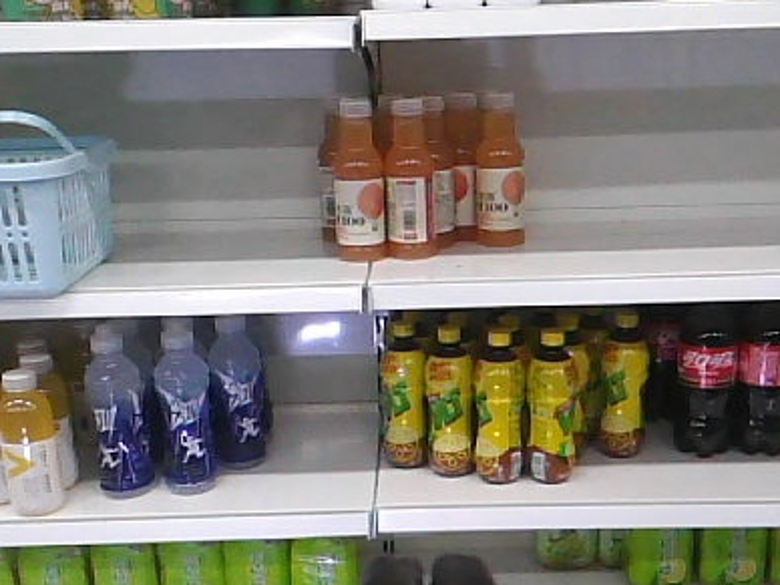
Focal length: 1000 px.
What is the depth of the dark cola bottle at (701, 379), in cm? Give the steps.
True size: about 7.3 cm
Edges: (678, 378), (734, 382)
Size in the image = sqrt((734 - 678)^2 + (382 - 378)^2) = 56 px
Depth = focal length * true size / size in the image = 1000 * 7.3 / 56 = 130.4 cm
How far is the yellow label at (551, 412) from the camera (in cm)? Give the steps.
True size: about 11.9 cm
Edges: (549, 452), (555, 361)
Size in the image = sqrt((555 - 549)^2 + (452 - 361)^2) = 91 px
Depth = focal length * true size / size in the image = 1000 * 11.9 / 91 = 130.8 cm
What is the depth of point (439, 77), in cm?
141.7
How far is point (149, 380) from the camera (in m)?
1.306
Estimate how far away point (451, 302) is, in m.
1.158
